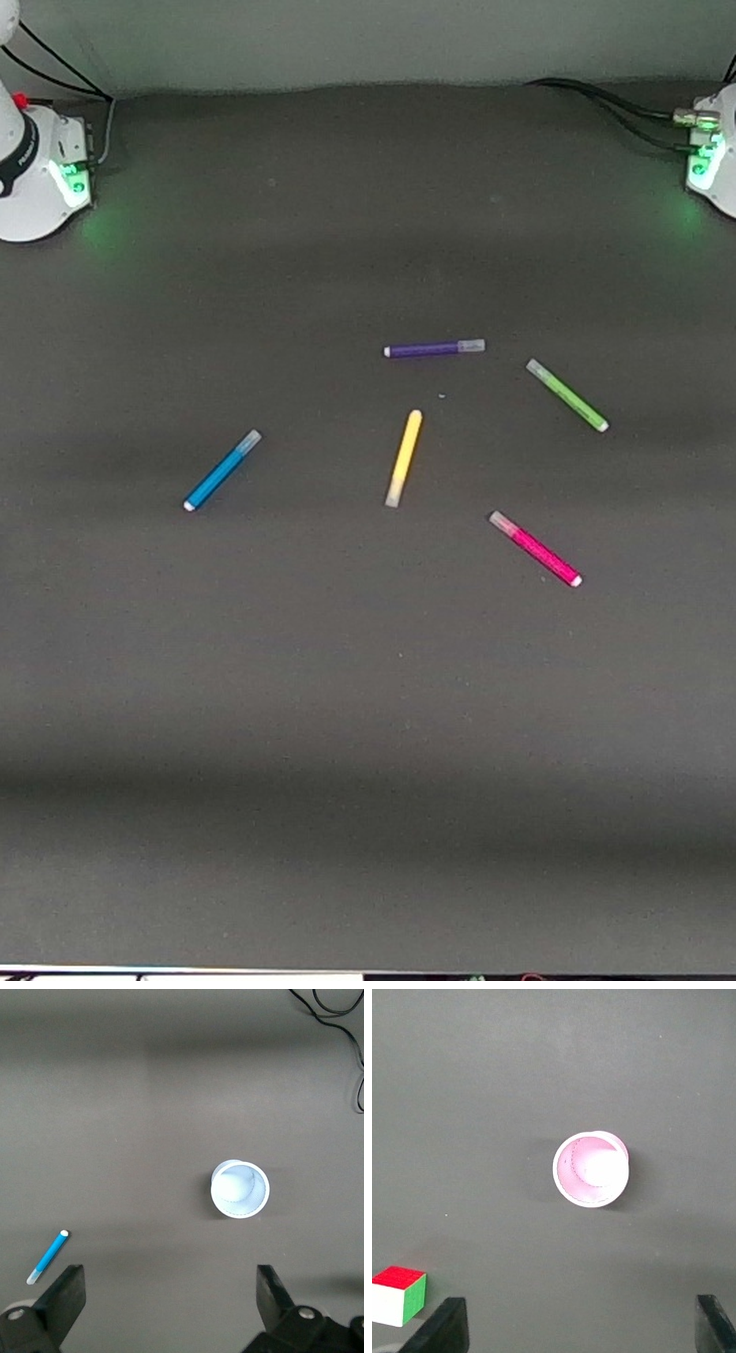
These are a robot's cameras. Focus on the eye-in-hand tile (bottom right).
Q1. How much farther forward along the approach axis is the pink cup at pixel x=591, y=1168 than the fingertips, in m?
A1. 0.383

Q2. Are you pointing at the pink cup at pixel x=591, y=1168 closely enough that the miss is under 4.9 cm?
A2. yes

